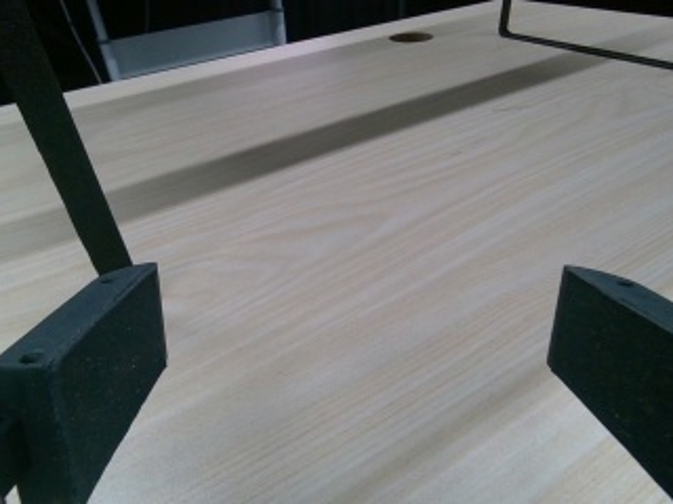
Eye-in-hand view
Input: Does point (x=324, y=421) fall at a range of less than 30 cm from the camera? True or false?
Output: True
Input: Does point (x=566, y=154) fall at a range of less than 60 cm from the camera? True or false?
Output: True
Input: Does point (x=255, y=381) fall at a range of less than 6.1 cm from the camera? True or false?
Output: False
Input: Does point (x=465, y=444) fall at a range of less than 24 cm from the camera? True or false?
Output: True
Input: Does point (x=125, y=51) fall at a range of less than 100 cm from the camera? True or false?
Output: False
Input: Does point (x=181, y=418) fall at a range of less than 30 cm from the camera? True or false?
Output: True
